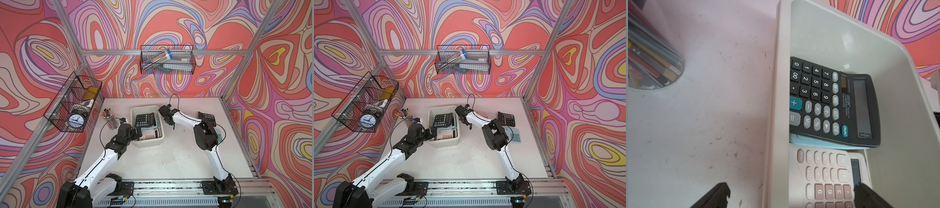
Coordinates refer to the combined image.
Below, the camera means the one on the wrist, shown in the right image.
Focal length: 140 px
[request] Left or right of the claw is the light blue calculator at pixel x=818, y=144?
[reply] From what I can see, right.
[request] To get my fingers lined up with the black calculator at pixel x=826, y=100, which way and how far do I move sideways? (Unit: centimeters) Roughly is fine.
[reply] That's 5 cm to the right.
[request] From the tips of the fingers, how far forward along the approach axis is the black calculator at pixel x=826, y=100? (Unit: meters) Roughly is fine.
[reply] Approx. 0.13 m.
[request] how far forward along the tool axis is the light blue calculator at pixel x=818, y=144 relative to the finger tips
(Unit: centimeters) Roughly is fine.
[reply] 10 cm ahead.
